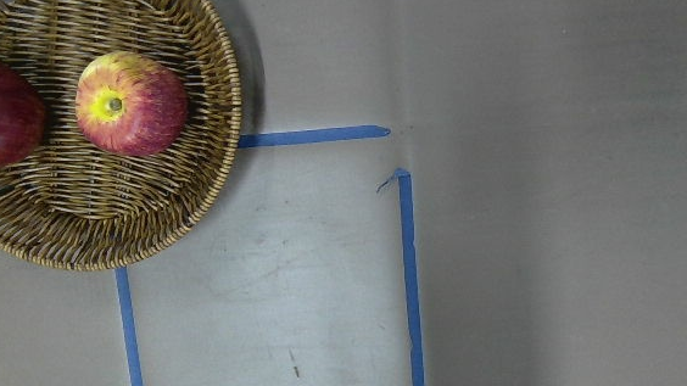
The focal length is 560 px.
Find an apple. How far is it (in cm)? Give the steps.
Location: (133, 101)
Edges: (131, 52), (131, 155)
Span in the image = 155 − 52 = 103 px
True span ≈ 7.0 cm
Depth = focal length × true span ÷ span in the image = 560 × 7.0 ÷ 103 = 38.1 cm
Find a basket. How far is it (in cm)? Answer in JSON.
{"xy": [78, 206], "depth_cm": 44.7}
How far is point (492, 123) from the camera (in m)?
0.43
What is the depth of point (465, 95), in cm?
43.3
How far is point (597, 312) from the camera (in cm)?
45.3
